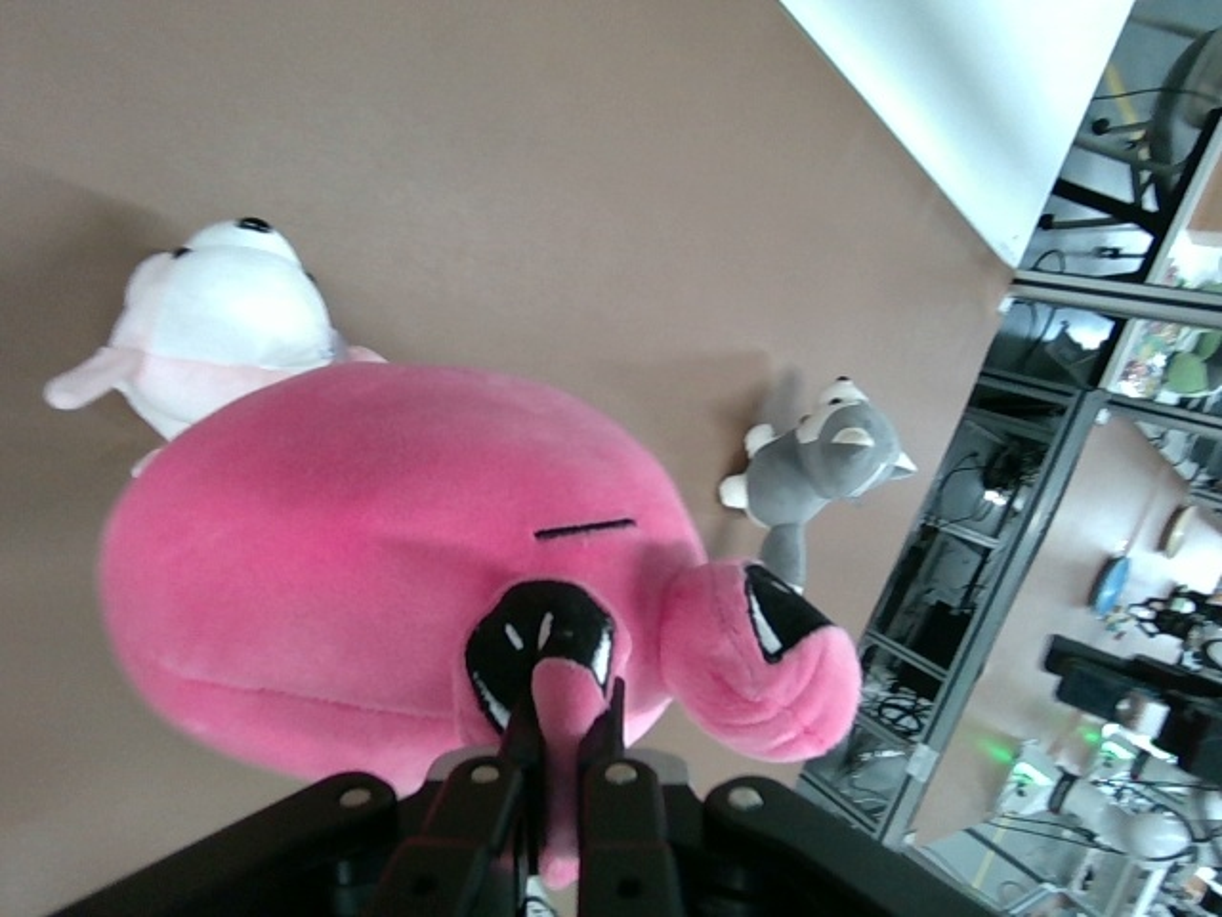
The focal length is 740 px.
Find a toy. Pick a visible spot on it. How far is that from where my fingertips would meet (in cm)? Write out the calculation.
Where the fingertips would meet: at (570, 746), depth ≈ 16.4 cm
Toy: at (375, 553), depth ≈ 17.6 cm
Forward = object depth - fingertip depth = 17.6 - 16.4 = 1.2 cm
Right of the fingertips ≈ -4.7 cm
Down from the fingertips ≈ -4.2 cm
Distance = sqrt(forward^2 + right^2 + down^2) = sqrt(1.2^2 + (-4.7)^2 + (-4.2)^2) = 6.4 cm
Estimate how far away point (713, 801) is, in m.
0.110
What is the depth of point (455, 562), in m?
0.177
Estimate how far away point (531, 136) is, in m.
0.595
